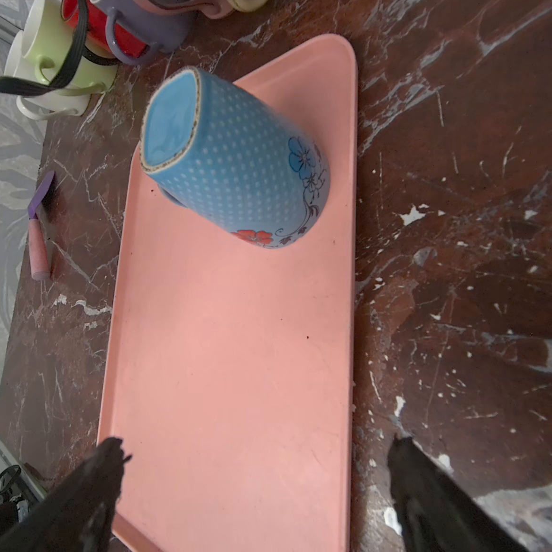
To line the gripper up with the mug at column 233, row 163 in its own frame, it must move 5.9cm up.
Along where the gripper points, the separation between its tips and the pink tray at column 227, row 392 is 12.0cm.
The pink tray at column 227, row 392 lies to the gripper's left.
The side-to-side move that centers the gripper on the mug at column 233, row 163 is 0.7cm to the left.
